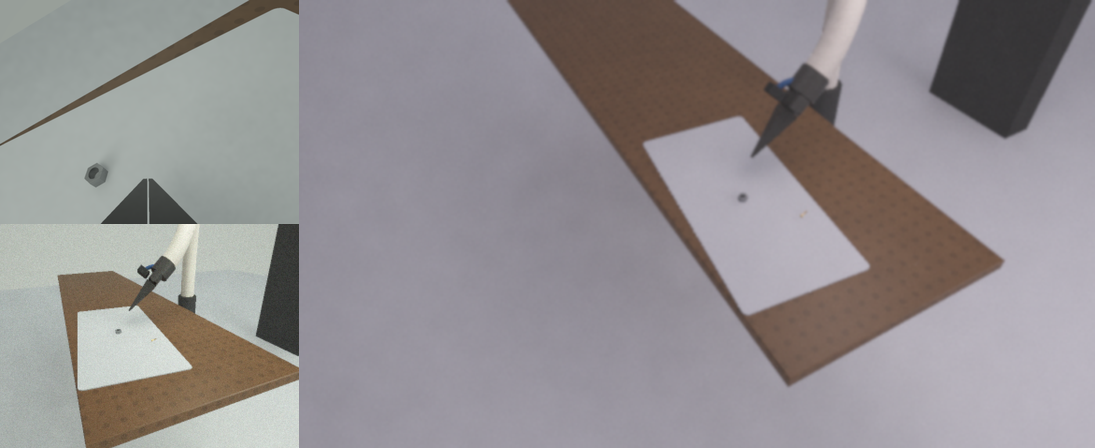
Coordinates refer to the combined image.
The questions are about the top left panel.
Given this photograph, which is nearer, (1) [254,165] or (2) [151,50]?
(1) [254,165]

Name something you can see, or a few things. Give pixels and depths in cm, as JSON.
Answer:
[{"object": "nut", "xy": [93, 173], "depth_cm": 20.7}]

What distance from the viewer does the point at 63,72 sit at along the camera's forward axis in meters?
1.923

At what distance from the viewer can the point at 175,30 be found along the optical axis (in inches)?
62.52

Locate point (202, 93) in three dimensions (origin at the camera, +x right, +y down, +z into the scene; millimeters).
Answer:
(60, -20, 221)

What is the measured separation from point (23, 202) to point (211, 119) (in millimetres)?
229

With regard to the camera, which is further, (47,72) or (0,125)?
(47,72)

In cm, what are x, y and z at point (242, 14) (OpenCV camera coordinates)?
(13.5, -14.2, 28.8)

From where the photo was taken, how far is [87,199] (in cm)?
19.5

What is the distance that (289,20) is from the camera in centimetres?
23.9

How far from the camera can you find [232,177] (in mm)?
156

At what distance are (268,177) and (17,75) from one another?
285.1cm

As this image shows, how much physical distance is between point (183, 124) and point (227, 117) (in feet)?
0.144

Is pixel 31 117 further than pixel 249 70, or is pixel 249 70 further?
pixel 31 117

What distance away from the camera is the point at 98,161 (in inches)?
8.65

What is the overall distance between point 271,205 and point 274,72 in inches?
5.14

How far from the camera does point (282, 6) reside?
0.867 ft

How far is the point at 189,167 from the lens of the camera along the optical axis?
174 millimetres
